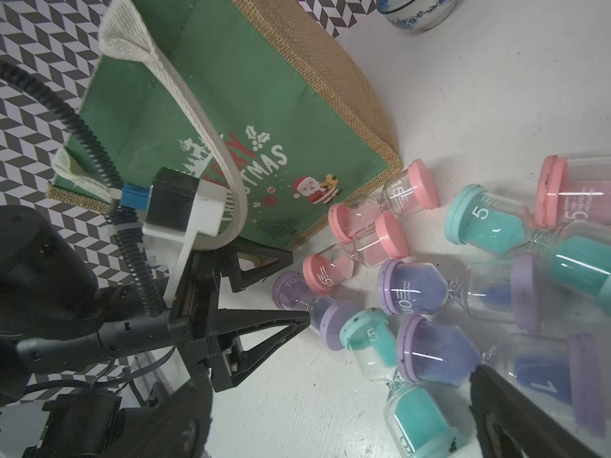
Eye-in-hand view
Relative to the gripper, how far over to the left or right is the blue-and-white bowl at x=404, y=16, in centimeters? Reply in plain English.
In the left-right direction, the blue-and-white bowl at x=404, y=16 is displaced from the claw by 10.2 centimeters to the right.
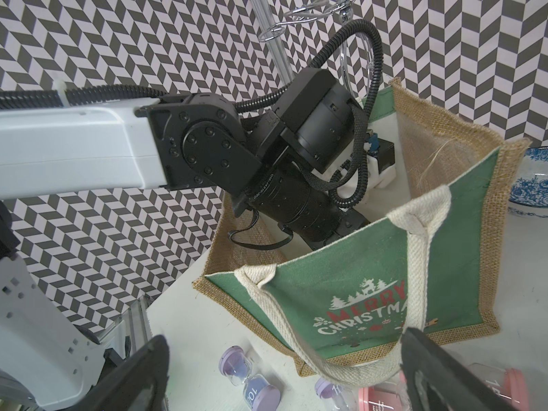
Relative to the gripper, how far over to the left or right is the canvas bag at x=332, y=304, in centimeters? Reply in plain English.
In the left-right direction, the canvas bag at x=332, y=304 is displaced from the claw by 5.5 centimeters to the right.
